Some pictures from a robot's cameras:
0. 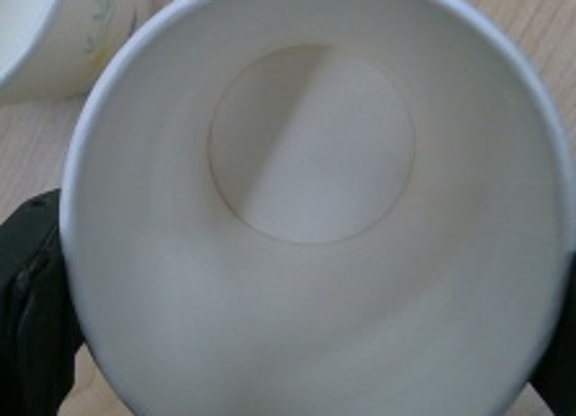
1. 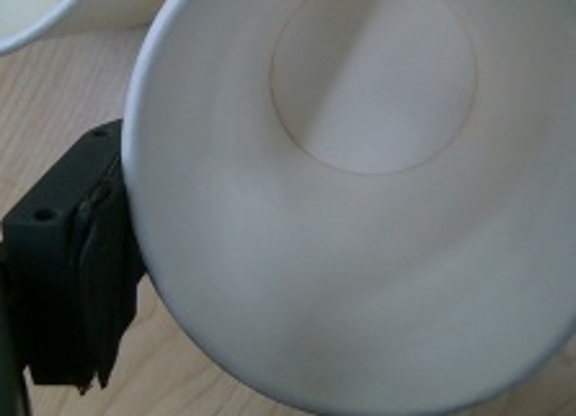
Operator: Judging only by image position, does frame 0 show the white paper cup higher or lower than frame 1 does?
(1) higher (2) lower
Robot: 2
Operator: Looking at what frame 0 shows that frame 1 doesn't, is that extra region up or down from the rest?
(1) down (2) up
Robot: 2
